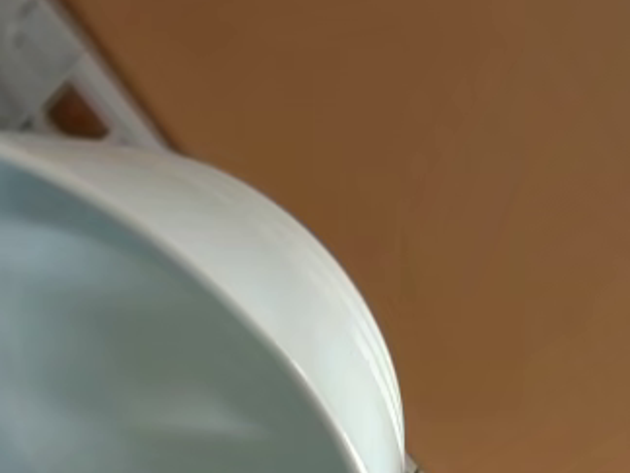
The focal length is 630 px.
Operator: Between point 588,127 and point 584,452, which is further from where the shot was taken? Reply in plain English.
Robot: It would be point 584,452.
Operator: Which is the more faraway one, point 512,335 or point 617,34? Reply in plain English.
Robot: Point 512,335 sits farther back.
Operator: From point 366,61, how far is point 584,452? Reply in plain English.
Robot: That's roughly 28.6 cm.
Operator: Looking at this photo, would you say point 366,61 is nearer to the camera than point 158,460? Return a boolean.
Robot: False
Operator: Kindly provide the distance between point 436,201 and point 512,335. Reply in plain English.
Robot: roughly 10.0 cm
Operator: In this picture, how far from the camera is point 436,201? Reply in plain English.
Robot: Close to 36.8 cm.
